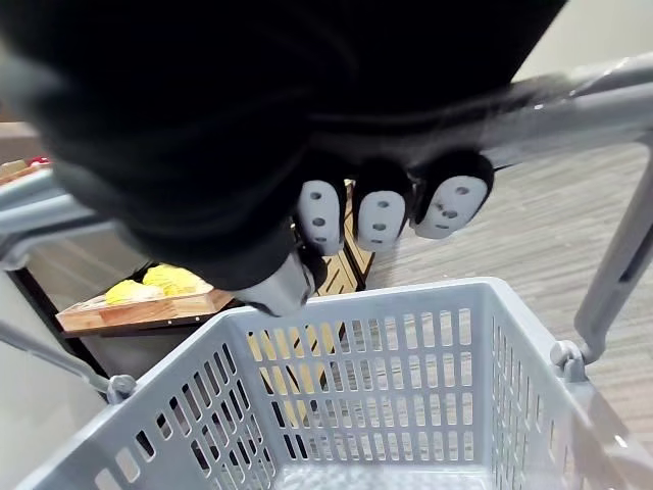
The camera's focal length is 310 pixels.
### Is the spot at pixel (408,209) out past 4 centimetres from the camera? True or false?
True

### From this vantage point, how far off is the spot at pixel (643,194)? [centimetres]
Approx. 7.0 centimetres

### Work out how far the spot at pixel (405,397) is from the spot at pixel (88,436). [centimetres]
Approx. 25.2 centimetres

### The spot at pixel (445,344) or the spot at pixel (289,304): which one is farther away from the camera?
The spot at pixel (445,344)

